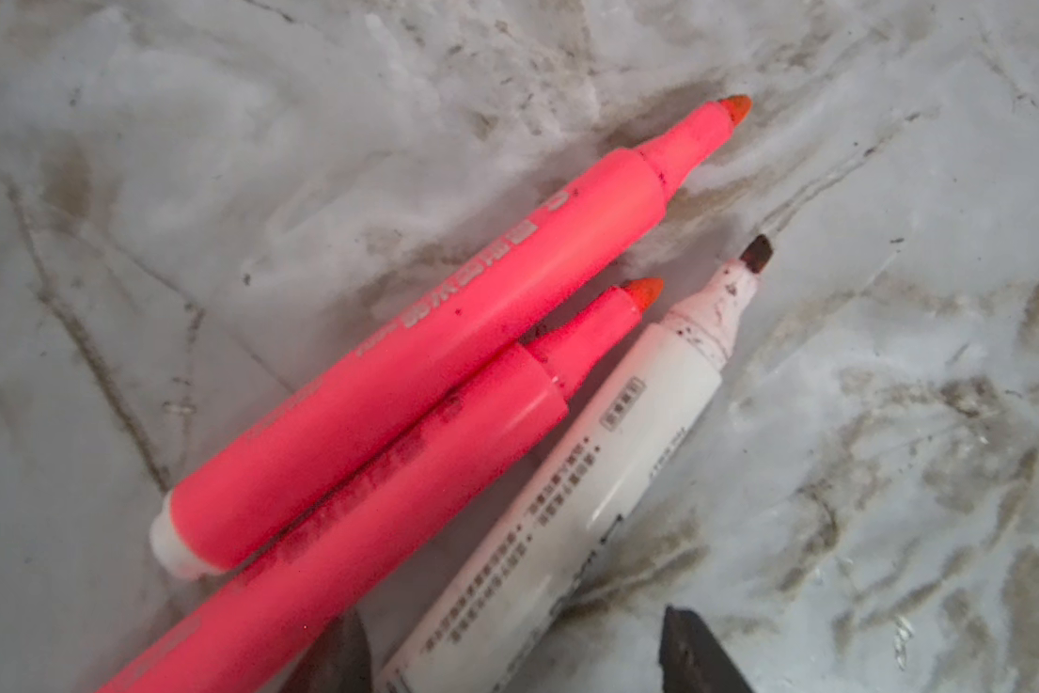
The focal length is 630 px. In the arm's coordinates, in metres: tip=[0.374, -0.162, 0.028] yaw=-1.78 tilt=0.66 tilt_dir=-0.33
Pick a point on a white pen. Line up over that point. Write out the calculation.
White pen: at (467, 647)
Going straight down, the gripper lands at: (523, 642)
Offset right in the picture ≈ -0.008 m
Offset up in the picture ≈ 0.000 m
Picture right, in the arm's axes = (cos(yaw), sin(yaw)) = (cos(-1.78), sin(-1.78)) = (-0.208, -0.978)
Picture up, in the arm's axes = (-sin(yaw), cos(yaw)) = (0.978, -0.208)
Move = offset right × picture right + offset up × picture up = -0.008 × (-0.208, -0.978) + 0.000 × (0.978, -0.208) = (0.002, 0.008) m
Target = tip + move = (0.374, -0.162) + (0.002, 0.008) = (0.376, -0.154) m
Distance to move = √(0.002² + 0.008²) = 0.008 m
Lined up already (within 0.02 m)? 0.008 < 0.02, so yes
